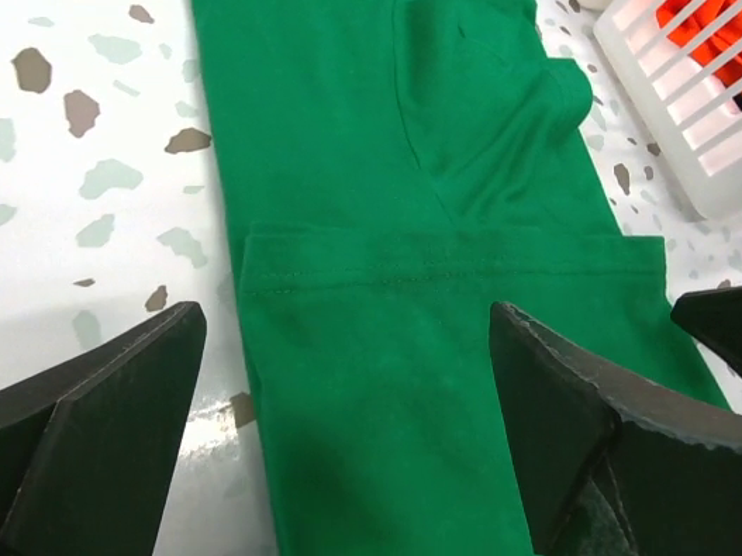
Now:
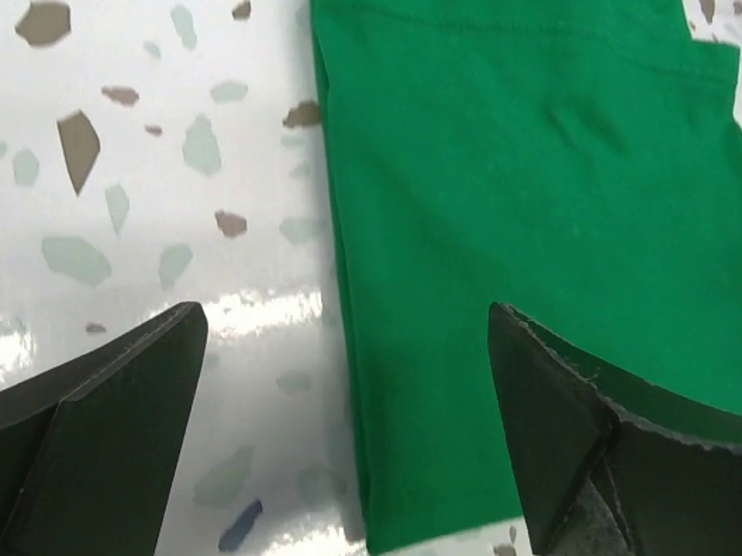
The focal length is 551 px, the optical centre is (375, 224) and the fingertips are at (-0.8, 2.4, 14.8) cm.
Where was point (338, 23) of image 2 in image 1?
[266, 314]
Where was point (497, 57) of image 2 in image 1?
[437, 306]
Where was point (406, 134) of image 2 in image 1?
[350, 421]
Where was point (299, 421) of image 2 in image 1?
out of view
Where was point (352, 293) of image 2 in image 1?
out of view
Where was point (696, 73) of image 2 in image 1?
[628, 270]
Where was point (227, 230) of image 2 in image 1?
out of view
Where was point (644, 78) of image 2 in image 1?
[580, 285]
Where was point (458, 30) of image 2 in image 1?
[394, 285]
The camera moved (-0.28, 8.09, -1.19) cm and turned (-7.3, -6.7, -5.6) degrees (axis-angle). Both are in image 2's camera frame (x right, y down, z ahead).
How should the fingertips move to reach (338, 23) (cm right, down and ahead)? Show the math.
In image 1: (266, 314)
Lens distortion: small
Corrected for the turn = (266, 314) rotated by (7.3, 6.7, 5.6) degrees = (328, 235)
Shift in y = 235 - 23 = 212 px
Pixels from centre = 235 - 224 = 11 px
Depth = (focal length * move down - pixels from centre * move ahead) / shift = (551 * 8.09 - 11 * (-1.19)) / 212 = (4457.59 - (-13.09)) / 212 = 4470.68 / 212 = 21.1 cm
Right of the camera = (x - centre x) * depth / focal length = (338 - 375) * 21.1 / 551 = -1.4 cm
Down from the camera = (y - centre y) * depth / focal length = (23 - 224) * 21.1 / 551 = -7.7 cm
Offset = (right, down, depth) - fingertips = (-1.4, -7.7, 21.1) - (-0.8, 2.4, 14.8) = (-0.6, -10.1, 6.3) cm
Between the fingers? no
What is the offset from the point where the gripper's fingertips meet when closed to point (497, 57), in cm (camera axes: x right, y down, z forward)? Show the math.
In image 1: (437, 306)
Lens distortion: small
Corrected for the turn = (437, 306) rotated by (7.3, 6.7, 5.6) degrees = (497, 245)
Shift in y = 245 - 57 = 188 px
Pixels from centre = 245 - 224 = 21 px
Depth = (focal length * move down - pixels from centre * move ahead) / shift = (551 * 8.09 - 21 * (-1.19)) / 188 = (4457.59 - (-24.99)) / 188 = 4482.58 / 188 = 23.8 cm
Right of the camera = (x - centre x) * depth / focal length = (497 - 375) * 23.8 / 551 = 5.3 cm
Down from the camera = (y - centre y) * depth / focal length = (57 - 224) * 23.8 / 551 = -7.2 cm
Offset = (right, down, depth) - fingertips = (5.3, -7.2, 23.8) - (-0.8, 2.4, 14.8) = (6.1, -9.6, 9.0) cm
Between the fingers? no
